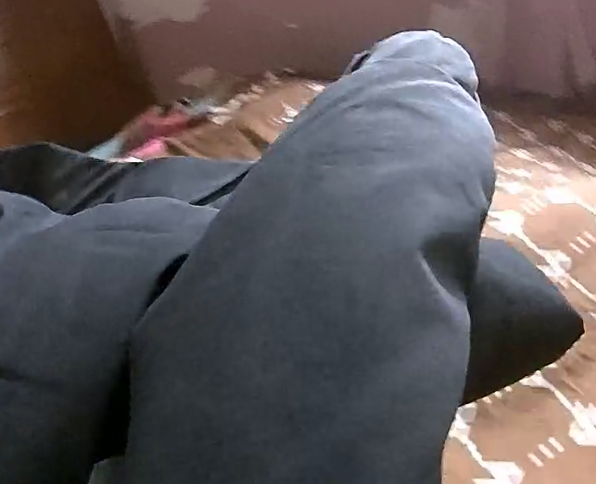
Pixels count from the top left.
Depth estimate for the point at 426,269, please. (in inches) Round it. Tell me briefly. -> Looks like 4 in.
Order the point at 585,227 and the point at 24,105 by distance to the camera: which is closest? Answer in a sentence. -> I'd say the point at 585,227.
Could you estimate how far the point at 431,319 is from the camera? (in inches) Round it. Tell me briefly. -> Estimated at 3 in.
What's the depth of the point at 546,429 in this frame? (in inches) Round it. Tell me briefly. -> About 11 in from the camera.
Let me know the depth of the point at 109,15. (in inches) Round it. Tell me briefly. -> Close to 49 in.
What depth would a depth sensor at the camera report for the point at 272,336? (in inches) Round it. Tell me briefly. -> Roughly 3 in.
